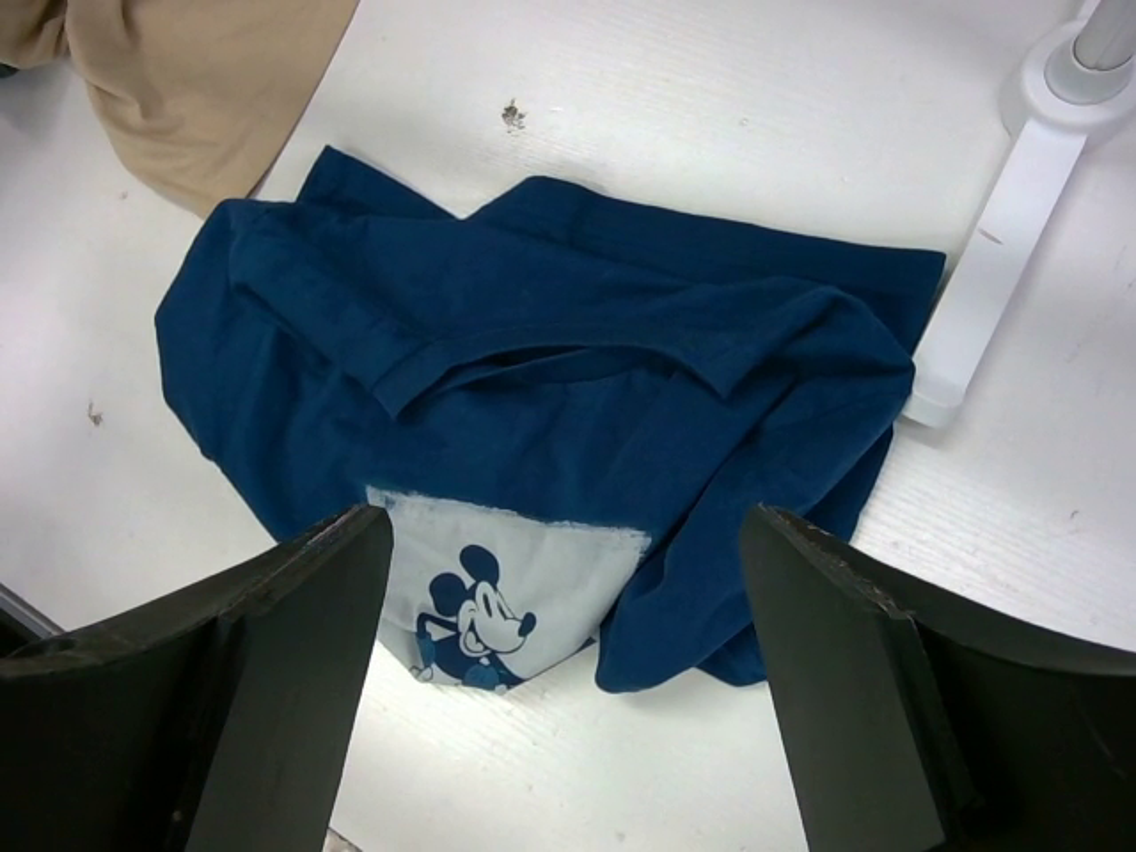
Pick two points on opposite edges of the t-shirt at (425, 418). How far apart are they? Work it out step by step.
Actual size ≈ 40.9 cm
Edge pixels: (162, 367), (862, 503)
Size in pixels = √((862 - 162)² + (503 - 367)²) = 713 px
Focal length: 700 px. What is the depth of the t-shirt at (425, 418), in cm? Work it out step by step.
Distance from the camera = focal length × actual size / size in pixels = 700 × 40.9 / 713 = 40.2 cm
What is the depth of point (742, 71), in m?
0.404
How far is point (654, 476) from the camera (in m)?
0.348
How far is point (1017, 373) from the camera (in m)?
0.352
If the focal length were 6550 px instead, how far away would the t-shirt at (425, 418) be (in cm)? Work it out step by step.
Distance from the camera = focal length × actual size / size in pixels = 6550 × 40.9 / 713 = 375.7 cm
